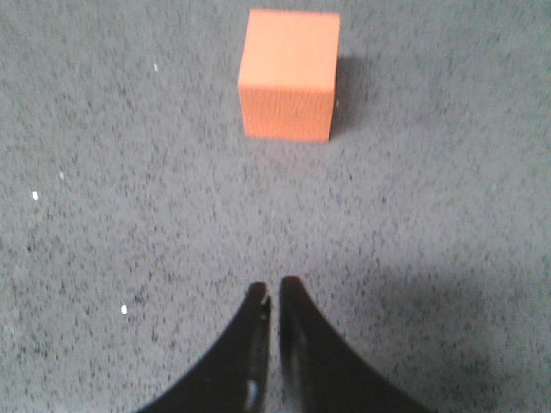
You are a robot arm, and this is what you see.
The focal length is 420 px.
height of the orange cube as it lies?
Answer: Approximately 5.9 cm
